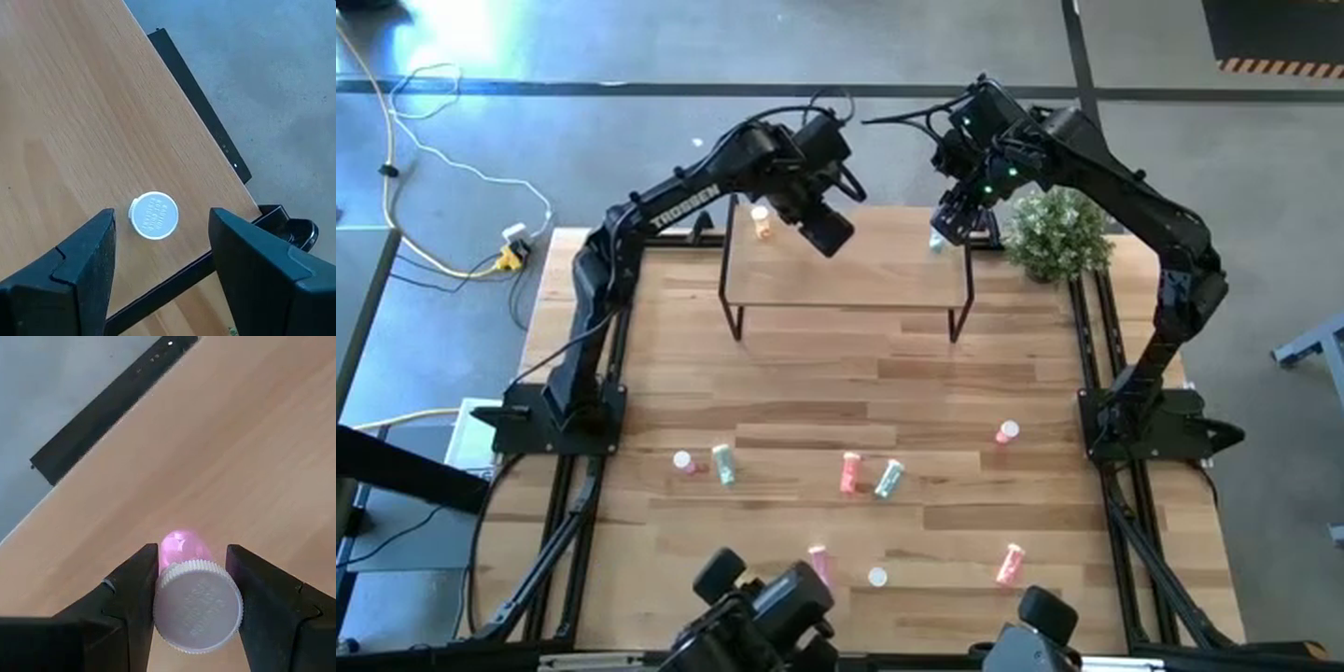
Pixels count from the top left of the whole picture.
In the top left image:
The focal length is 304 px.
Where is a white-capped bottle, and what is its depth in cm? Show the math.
Location: (154, 216)
Edge pixels: (132, 226), (176, 204)
Size in pixels = √((176 − 132)² + (226 − 204)²) = 49 px
True size ≈ 2.7 cm
Distance = focal length × true size / size in pixels = 304 × 2.7 / 49 = 16.8 cm
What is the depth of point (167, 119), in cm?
23.8
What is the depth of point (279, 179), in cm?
124.3
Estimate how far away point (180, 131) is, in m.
0.238
